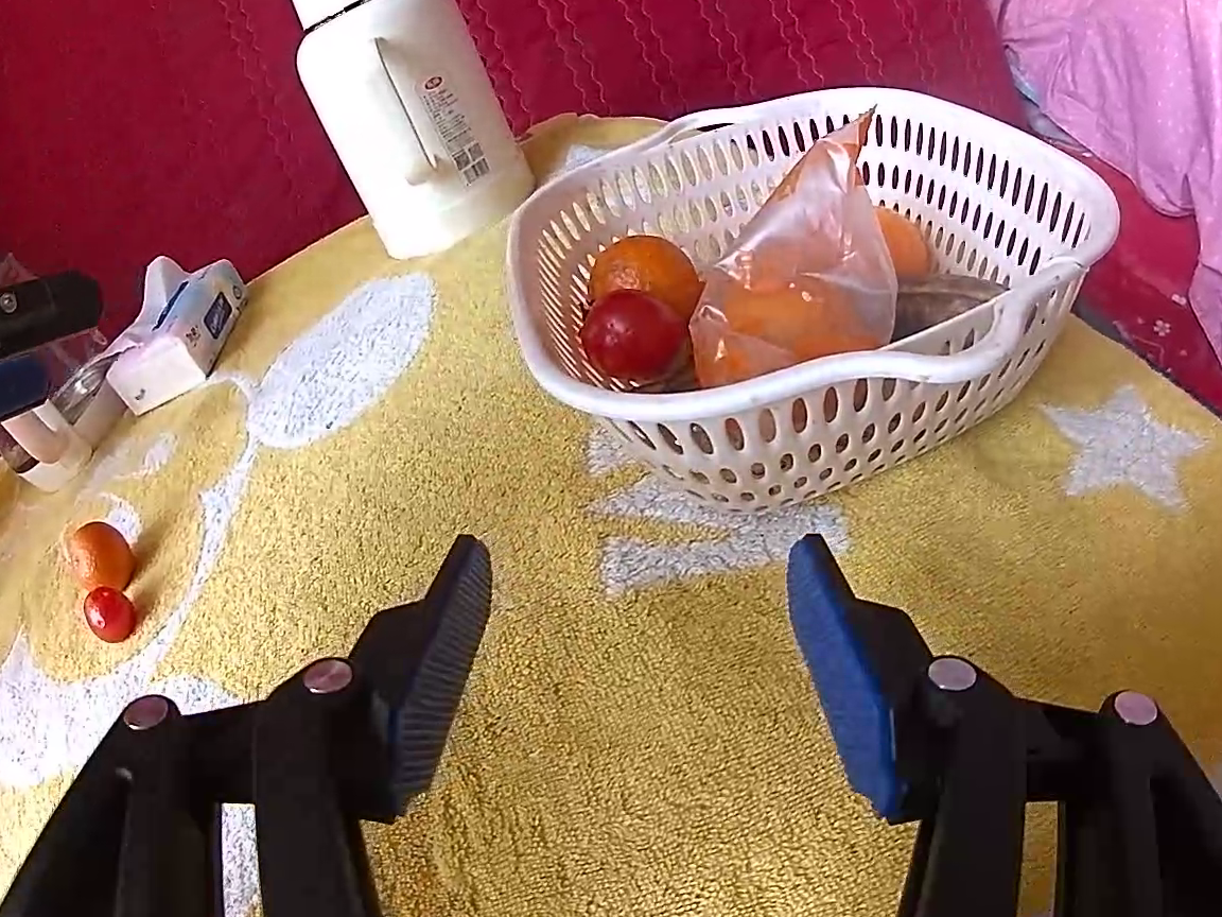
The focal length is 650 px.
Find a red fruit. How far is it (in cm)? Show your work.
Pixel: (631, 334)
Opposite edges: (585, 315), (679, 358)
Size in the image = √((679 − 585)² + (358 − 315)²) = 103 px
Actual size ≈ 3.1 cm
Distance from the camera = focal length × actual size ÷ size in the image = 650 × 3.1 ÷ 103 = 19.6 cm
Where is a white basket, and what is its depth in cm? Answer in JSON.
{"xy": [1009, 209], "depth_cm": 18.4}
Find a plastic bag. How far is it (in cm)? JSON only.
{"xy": [802, 286], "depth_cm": 15.5}
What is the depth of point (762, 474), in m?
0.152
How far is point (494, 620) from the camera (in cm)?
18.4
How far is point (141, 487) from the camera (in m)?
0.315
